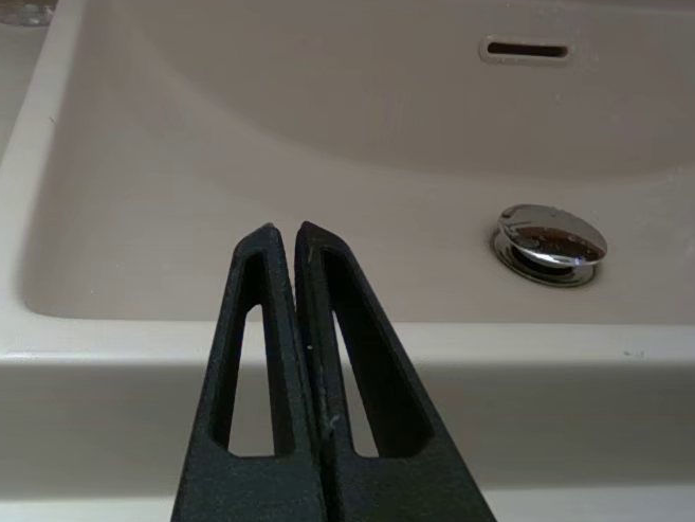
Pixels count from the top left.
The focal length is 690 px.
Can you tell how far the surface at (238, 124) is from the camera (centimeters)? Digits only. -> 45.4
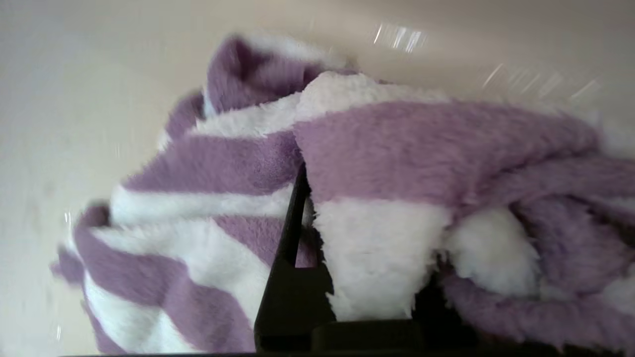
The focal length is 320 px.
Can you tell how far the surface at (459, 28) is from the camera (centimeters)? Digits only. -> 18.4
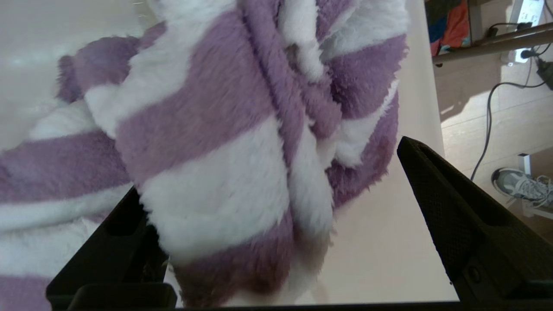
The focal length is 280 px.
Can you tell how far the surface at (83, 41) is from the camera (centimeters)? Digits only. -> 11.7
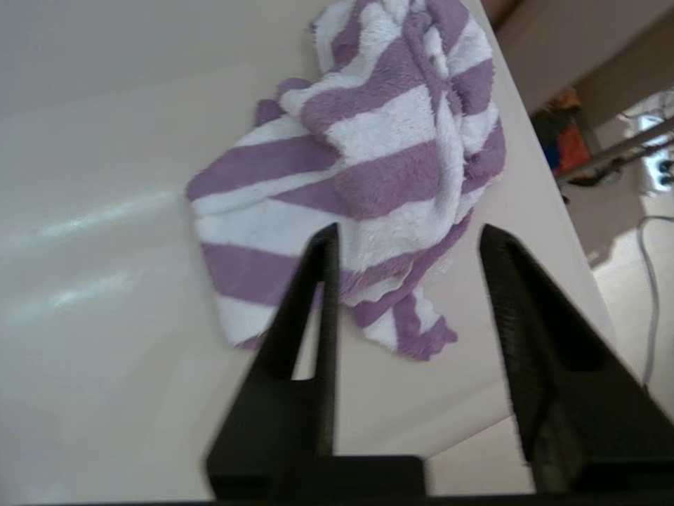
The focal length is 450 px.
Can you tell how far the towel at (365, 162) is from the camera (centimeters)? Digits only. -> 20.2
